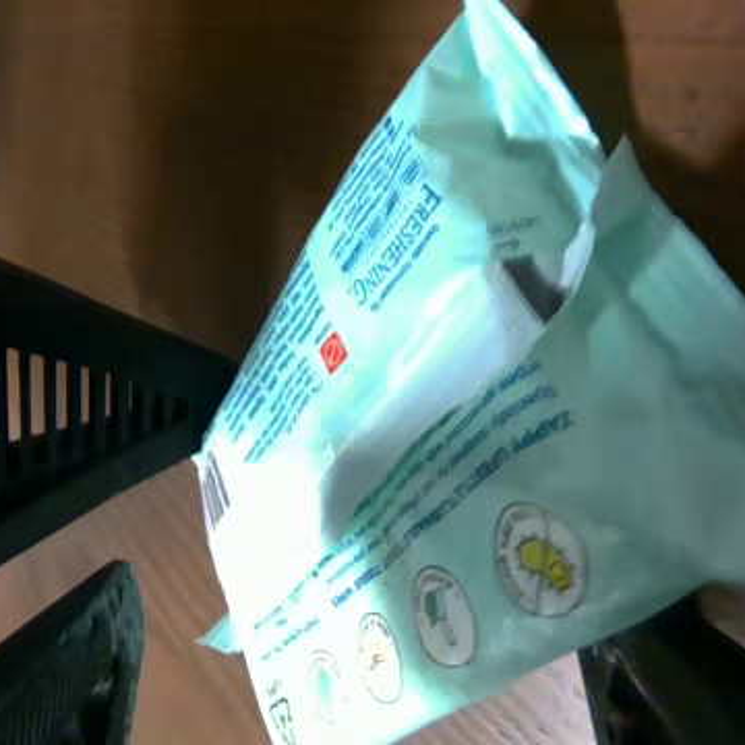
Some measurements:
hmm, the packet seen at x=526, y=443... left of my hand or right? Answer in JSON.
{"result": "right"}
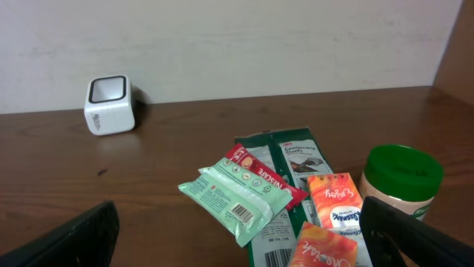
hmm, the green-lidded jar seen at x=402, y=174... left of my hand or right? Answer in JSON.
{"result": "right"}
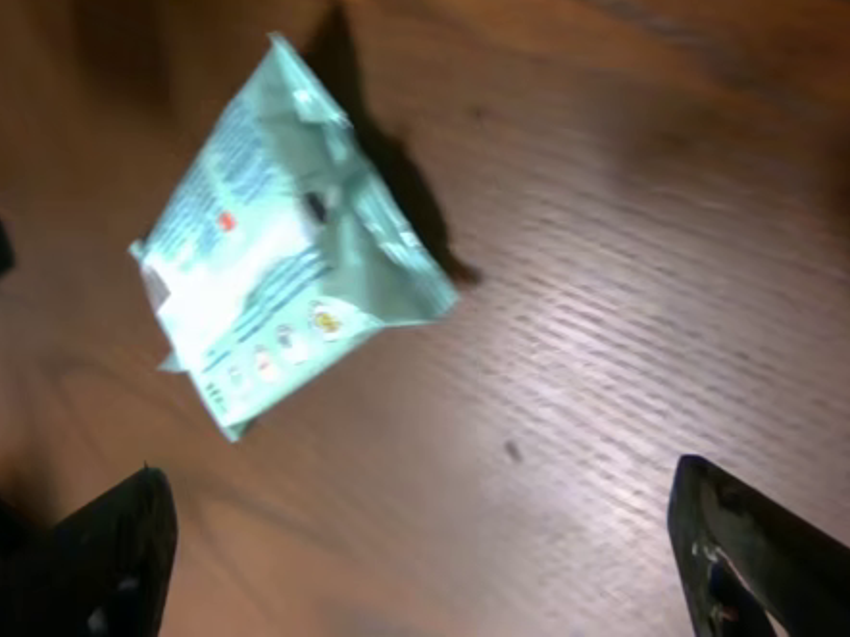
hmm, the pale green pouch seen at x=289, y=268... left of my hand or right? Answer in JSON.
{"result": "left"}
